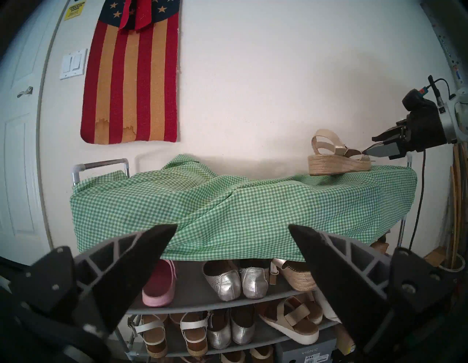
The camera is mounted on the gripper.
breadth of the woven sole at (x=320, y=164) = 4.7 cm
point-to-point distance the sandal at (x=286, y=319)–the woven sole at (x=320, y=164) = 43.3 cm
